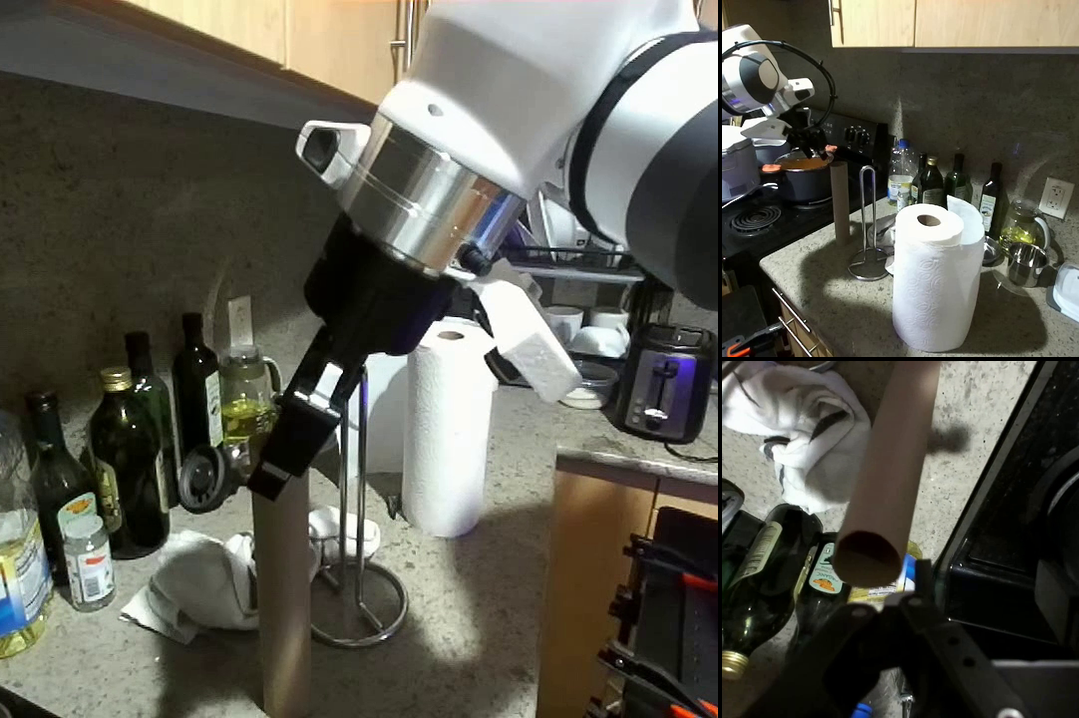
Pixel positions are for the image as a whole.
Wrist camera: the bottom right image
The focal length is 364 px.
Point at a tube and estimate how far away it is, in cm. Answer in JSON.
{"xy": [894, 465], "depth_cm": 21.9}
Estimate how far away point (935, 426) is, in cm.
43.6
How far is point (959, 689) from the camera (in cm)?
7.8
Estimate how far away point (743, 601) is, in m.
0.448
